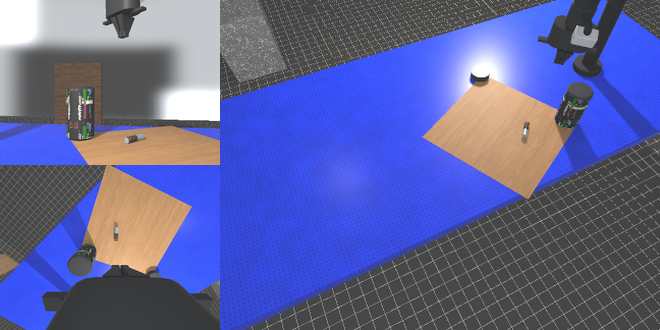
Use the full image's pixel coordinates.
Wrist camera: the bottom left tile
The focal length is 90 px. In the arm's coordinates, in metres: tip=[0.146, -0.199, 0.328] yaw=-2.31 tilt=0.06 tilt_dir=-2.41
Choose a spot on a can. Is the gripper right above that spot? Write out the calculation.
Can: pixel (82, 260)
Going straight down, the gripper lands at: (110, 237)
Error right in the image ~ -0.078 m
Error up in the image ~ -0.038 m
Image right, in the arm's axes = (cos(yaw), sin(yaw)) = (cos(-2.31), sin(-2.31)) = (-0.674, -0.739)
Image up, in the arm's axes = (-sin(yaw), cos(yaw)) = (0.739, -0.674)
Move = error right * image right + error up * image up = -0.078 * (-0.674, -0.739) + (-0.038) * (0.739, -0.674) = (0.024, 0.083) m
Target = tip + move = (0.146, -0.199) + (0.024, 0.083) = (0.170, -0.116) m
Distance to move = sqrt(0.024**2 + 0.083**2) = 0.086 m
Lined up (within 0.02 m)? 0.086 >= 0.02, so no
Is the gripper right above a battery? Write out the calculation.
Battery: pixel (116, 233)
Going straight down, the gripper lands at: (110, 237)
Error right in the image ~ 0.021 m
Error up in the image ~ 0.015 m
Image right, in the arm's axes = (cos(yaw), sin(yaw)) = (cos(-2.31), sin(-2.31)) = (-0.674, -0.739)
Image up, in the arm's axes = (-sin(yaw), cos(yaw)) = (0.739, -0.674)
Move = error right * image right + error up * image up = 0.021 * (-0.674, -0.739) + 0.015 * (0.739, -0.674) = (-0.003, -0.026) m
Target = tip + move = (0.146, -0.199) + (-0.003, -0.026) = (0.143, -0.225) m
Distance to move = sqrt((-0.003)**2 + (-0.026)**2) = 0.026 m
Lined up (within 0.02 m)? 0.026 >= 0.02, so no
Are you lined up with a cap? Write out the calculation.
Cap: pixel (154, 274)
Going straight down, the gripper lands at: (110, 237)
Error right in the image ~ 0.184 m
Error up in the image ~ -0.156 m
Image right, in the arm's axes = (cos(yaw), sin(yaw)) = (cos(-2.31), sin(-2.31)) = (-0.674, -0.739)
Image up, in the arm's axes = (-sin(yaw), cos(yaw)) = (0.739, -0.674)
Move = error right * image right + error up * image up = 0.184 * (-0.674, -0.739) + (-0.156) * (0.739, -0.674) = (-0.239, -0.031) m
Target = tip + move = (0.146, -0.199) + (-0.239, -0.031) = (-0.093, -0.230) m
Distance to move = sqrt((-0.239)**2 + (-0.031)**2) = 0.241 m
Lined up (within 0.02 m)? 0.241 >= 0.02, so no
